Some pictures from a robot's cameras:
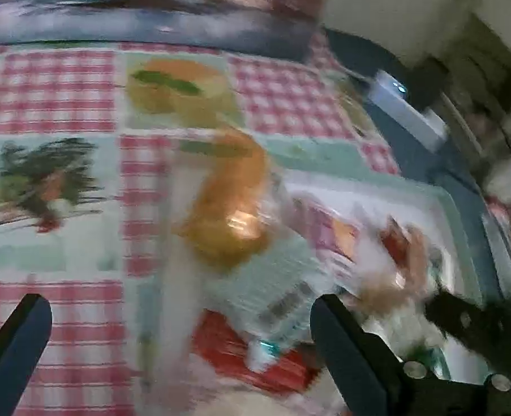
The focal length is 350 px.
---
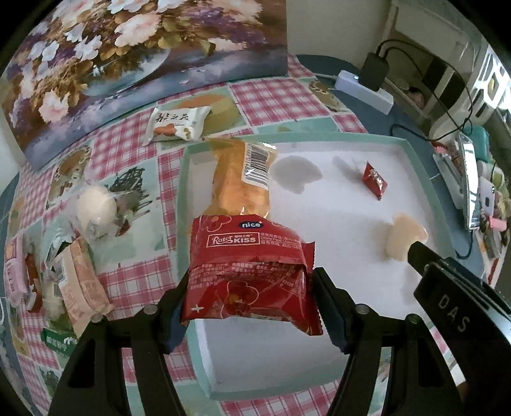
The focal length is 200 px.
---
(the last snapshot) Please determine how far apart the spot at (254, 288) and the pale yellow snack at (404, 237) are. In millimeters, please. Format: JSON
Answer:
{"result_mm": 154}
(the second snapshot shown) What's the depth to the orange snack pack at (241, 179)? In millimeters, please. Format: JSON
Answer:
{"result_mm": 144}
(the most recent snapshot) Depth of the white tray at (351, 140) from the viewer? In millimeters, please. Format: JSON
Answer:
{"result_mm": 205}
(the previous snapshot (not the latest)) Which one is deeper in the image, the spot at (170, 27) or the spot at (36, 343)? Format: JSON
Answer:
{"result": "spot at (170, 27)"}
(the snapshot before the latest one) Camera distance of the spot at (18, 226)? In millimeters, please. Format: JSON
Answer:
{"result_mm": 196}
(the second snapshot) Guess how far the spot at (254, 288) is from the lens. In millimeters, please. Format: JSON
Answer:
{"result_mm": 87}
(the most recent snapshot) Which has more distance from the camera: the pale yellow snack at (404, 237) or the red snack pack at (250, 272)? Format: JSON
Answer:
{"result": "pale yellow snack"}
